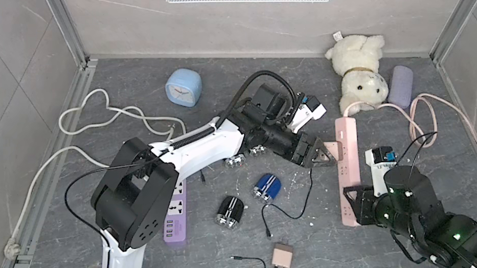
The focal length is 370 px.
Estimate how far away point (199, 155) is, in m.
0.573
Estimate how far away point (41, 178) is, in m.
1.009
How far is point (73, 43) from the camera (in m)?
1.210
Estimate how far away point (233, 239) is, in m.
0.862
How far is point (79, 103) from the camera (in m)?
1.140
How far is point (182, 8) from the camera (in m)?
1.124
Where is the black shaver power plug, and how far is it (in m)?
(230, 211), 0.873 m
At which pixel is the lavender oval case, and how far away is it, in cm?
(401, 83), 112.5 cm
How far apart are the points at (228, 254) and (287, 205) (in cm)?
18.1
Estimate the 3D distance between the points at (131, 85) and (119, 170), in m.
0.674
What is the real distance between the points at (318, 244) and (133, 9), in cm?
82.9
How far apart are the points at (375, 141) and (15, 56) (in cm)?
95.2
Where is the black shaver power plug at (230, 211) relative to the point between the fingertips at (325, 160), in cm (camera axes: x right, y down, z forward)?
-21.1, 13.0, 5.4
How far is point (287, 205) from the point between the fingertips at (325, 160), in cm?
17.3
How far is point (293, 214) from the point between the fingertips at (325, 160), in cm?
17.7
